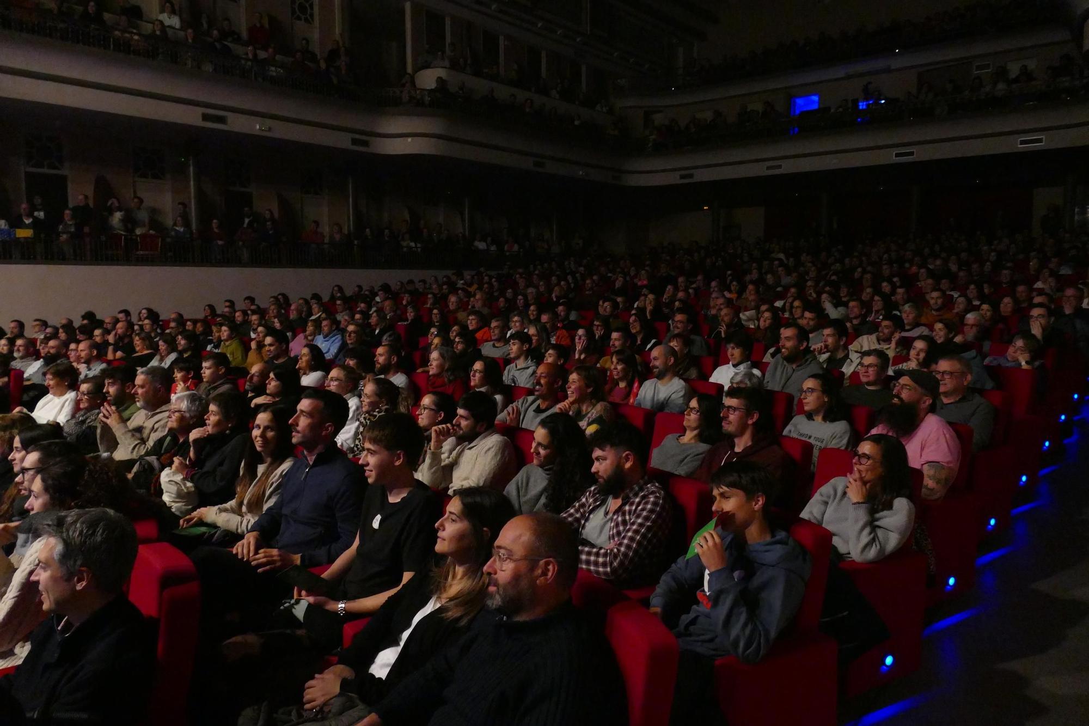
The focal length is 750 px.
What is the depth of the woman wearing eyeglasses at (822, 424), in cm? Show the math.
Opposite edges: (814, 373), (848, 450)
True span ≈ 33.5 cm
Span in pixels = sqrt((848 - 814)^2 + (450 - 373)^2) = 84 px
Distance = focal length * true span / span in pixels = 750 * 33.5 / 84 = 299.1 cm
